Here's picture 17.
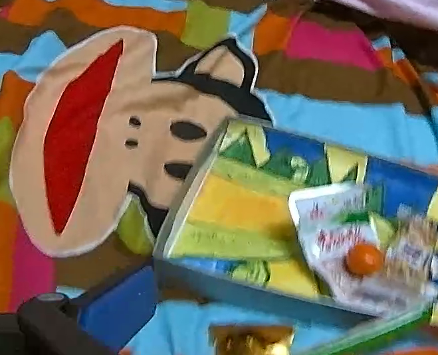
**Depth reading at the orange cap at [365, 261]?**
40.5 cm.

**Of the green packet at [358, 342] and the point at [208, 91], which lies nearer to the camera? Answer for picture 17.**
The green packet at [358, 342].

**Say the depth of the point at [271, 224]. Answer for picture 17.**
48.3 cm.

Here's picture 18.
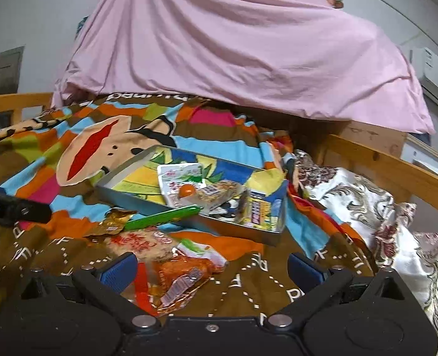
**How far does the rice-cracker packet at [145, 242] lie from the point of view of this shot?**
28.9 cm.

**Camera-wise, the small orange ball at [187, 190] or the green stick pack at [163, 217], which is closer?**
The green stick pack.

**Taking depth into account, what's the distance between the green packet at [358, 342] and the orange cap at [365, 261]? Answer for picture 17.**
9.3 cm.

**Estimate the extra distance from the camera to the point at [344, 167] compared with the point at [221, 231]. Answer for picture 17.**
10.1 cm.

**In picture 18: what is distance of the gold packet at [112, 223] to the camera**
31.3 cm.

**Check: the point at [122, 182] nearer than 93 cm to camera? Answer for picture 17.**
Yes.

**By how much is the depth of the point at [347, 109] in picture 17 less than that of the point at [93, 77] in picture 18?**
19.2 cm.

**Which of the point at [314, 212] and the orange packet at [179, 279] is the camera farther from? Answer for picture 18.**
The point at [314, 212].

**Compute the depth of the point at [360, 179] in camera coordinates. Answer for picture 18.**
47.2 cm.

